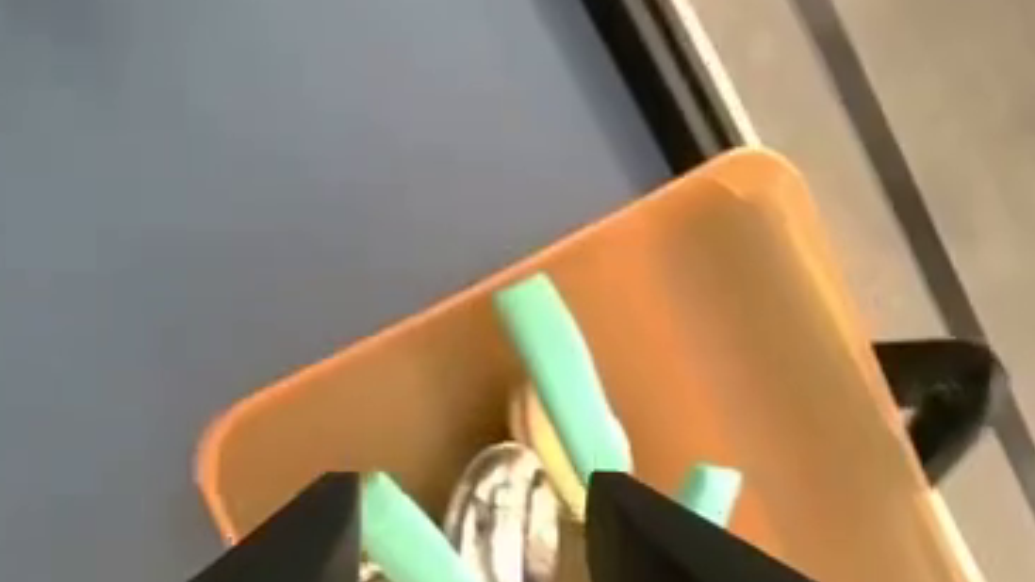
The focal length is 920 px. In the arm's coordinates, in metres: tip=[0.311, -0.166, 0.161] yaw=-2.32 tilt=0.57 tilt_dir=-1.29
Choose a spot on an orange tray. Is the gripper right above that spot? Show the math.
Orange tray: pixel (354, 413)
Where the gripper would land: (263, 501)
Error right in the image ≈ 0.026 m
Error up in the image ≈ 0.026 m
Image right, in the arm's axes = (cos(yaw), sin(yaw)) = (cos(-2.32), sin(-2.32)) = (-0.681, -0.732)
Image up, in the arm's axes = (-sin(yaw), cos(yaw)) = (0.732, -0.681)
Move = error right × image right + error up × image up = 0.026 × (-0.681, -0.732) + 0.026 × (0.732, -0.681) = (0.001, -0.037) m
New position = tip + move = (0.311, -0.166) + (0.001, -0.037) = (0.312, -0.203) m
Length of the move = √(0.001² + (-0.037)²) = 0.037 m
Lined up (within 0.02 m)? 0.037 ≥ 0.02, so no
